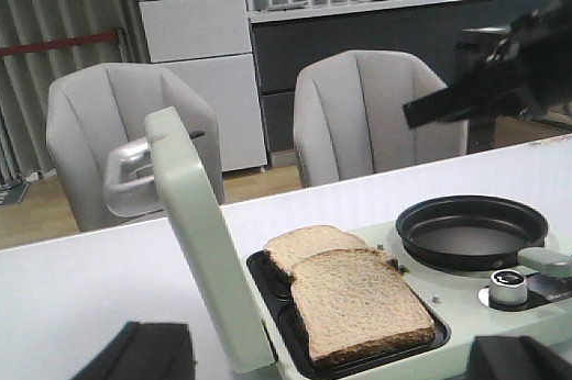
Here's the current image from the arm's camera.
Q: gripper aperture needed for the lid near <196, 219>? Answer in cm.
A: 3.0 cm
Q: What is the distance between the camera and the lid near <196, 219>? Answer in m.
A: 0.327 m
